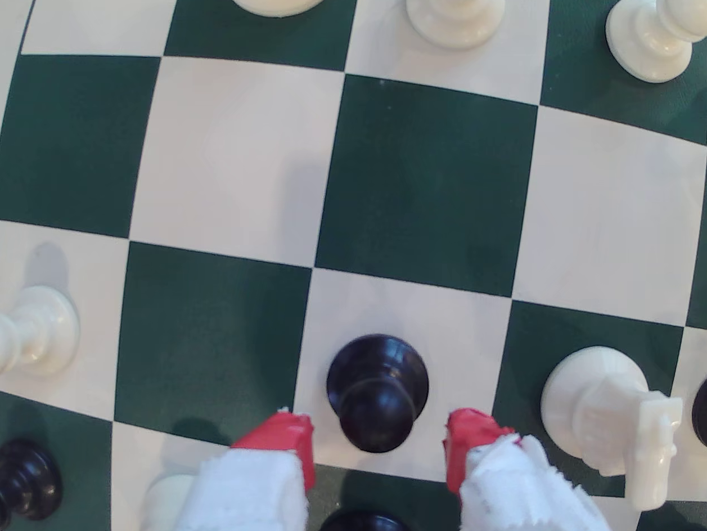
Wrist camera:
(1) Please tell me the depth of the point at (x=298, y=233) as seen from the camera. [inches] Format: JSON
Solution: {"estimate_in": 4.9}
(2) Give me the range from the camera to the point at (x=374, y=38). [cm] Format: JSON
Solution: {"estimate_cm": 12.3}
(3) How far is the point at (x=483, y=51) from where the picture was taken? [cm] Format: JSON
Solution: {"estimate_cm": 12.2}
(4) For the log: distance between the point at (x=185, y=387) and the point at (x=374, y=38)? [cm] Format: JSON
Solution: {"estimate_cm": 7.5}
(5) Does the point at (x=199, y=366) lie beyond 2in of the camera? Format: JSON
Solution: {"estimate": true}
